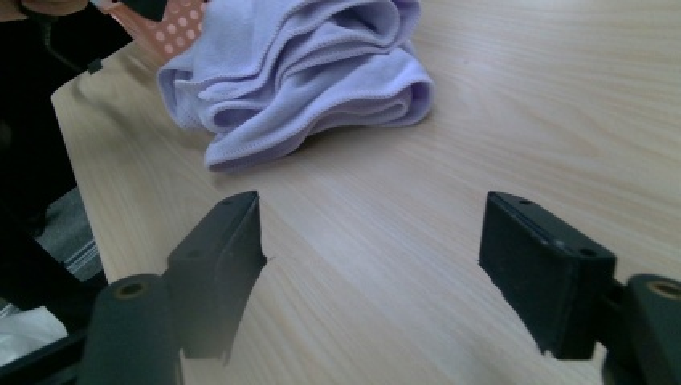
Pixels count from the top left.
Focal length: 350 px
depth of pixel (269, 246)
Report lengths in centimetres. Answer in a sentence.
The range from the camera to pixel (269, 246) is 20.1 cm.

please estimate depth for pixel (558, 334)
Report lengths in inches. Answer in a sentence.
Along the camera's viewing axis, pixel (558, 334) is 2.8 in out.

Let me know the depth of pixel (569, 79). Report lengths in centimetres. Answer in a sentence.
The distance between the lens and pixel (569, 79) is 20.8 cm.

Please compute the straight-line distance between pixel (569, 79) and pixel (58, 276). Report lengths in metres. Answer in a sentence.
As the crow flies, pixel (569, 79) to pixel (58, 276) is 0.586 m.

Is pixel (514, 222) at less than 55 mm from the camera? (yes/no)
no

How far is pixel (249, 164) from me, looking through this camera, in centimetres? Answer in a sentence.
Pixel (249, 164) appears at a camera distance of 25.0 cm.

